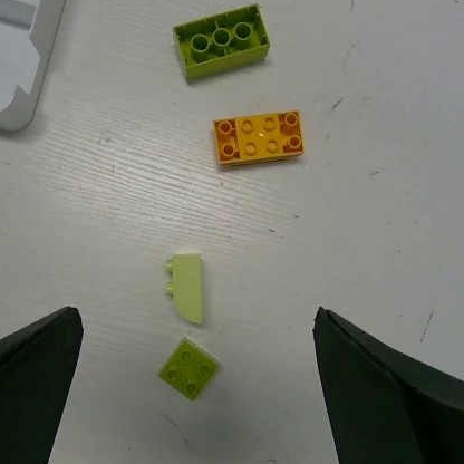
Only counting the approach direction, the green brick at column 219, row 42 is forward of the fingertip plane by 25 cm.
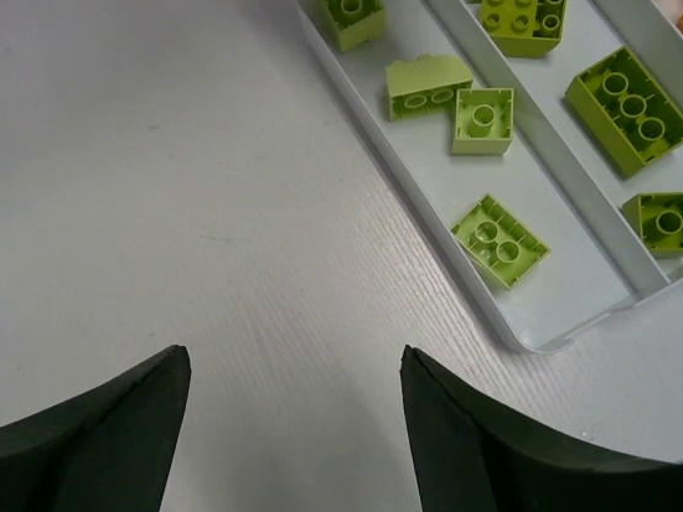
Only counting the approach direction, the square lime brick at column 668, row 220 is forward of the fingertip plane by 12 cm.
